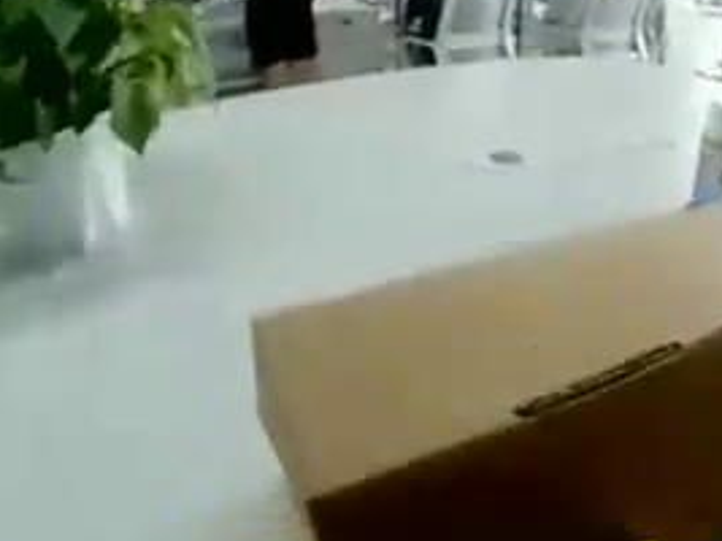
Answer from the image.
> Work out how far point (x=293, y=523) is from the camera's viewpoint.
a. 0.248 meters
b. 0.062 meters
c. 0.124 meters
a.
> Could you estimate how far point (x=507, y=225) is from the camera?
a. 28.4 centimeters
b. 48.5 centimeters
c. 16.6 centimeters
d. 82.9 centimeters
b.
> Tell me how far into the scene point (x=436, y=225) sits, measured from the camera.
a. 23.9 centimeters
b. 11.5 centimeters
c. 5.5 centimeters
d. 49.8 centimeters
d.
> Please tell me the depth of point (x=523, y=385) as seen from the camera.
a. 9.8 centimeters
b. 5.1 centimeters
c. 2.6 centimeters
a.
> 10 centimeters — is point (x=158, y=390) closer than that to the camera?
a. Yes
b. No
b.
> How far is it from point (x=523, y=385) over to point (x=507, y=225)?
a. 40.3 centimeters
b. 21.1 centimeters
a.
